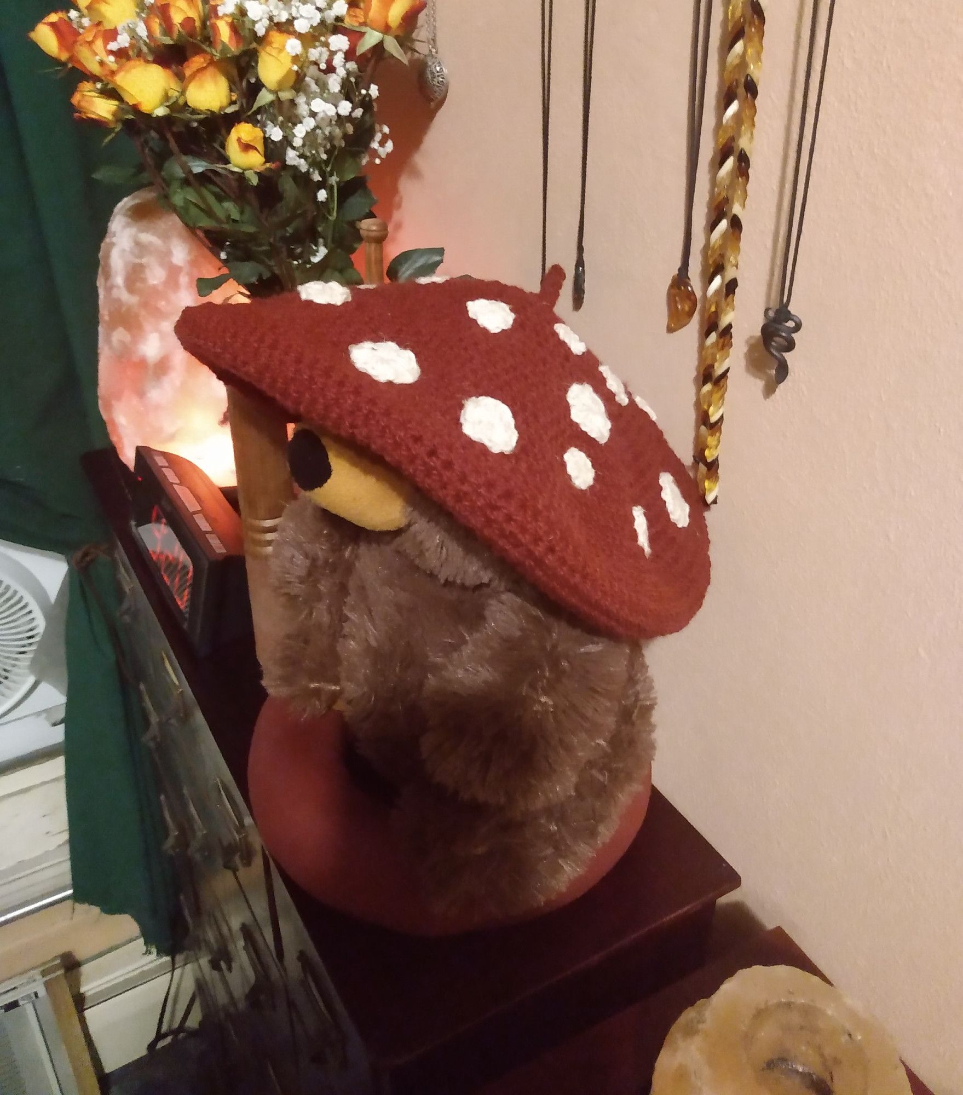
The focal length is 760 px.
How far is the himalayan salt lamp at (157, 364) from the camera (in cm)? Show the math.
Endpoints: (149, 190), (168, 452)
Physical span ~ 31.0 cm
Span in pixels = sqrt((168 - 149)**2 + (452 - 190)**2) = 263 px
Distance = focal length * physical span / span in pixels = 760 * 31.0 / 263 = 89.6 cm
